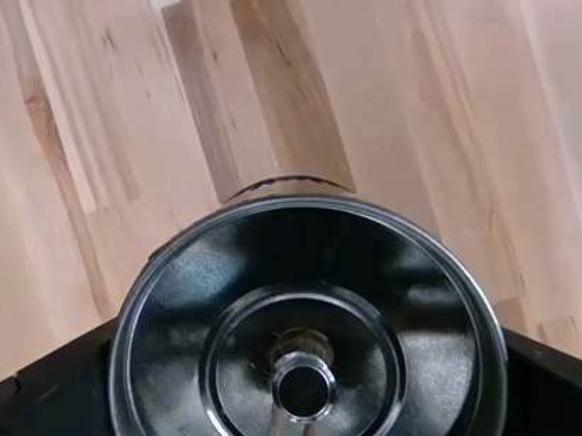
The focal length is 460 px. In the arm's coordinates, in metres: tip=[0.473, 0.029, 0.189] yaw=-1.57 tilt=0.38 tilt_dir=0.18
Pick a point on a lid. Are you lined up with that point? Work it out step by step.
Lid: at (313, 267)
Where the gripper would land: (301, 332)
Error right in the image ≈ 0.002 m
Error up in the image ≈ 0.015 m
Image right, in the arm's axes = (cos(yaw), sin(yaw)) = (cos(-1.57), sin(-1.57)) = (0.001, -1.000)
Image up, in the arm's axes = (-sin(yaw), cos(yaw)) = (1.000, 0.001)
Move = error right · image right + error up · image up = 0.002 · (0.001, -1.000) + 0.015 · (1.000, 0.001) = (0.015, -0.002) m
Target = tip + move = (0.473, 0.029) + (0.015, -0.002) = (0.488, 0.027) m
Distance to move = √(0.015² + (-0.002)²) = 0.015 m
Lined up (within 0.02 m)? 0.015 < 0.02, so yes
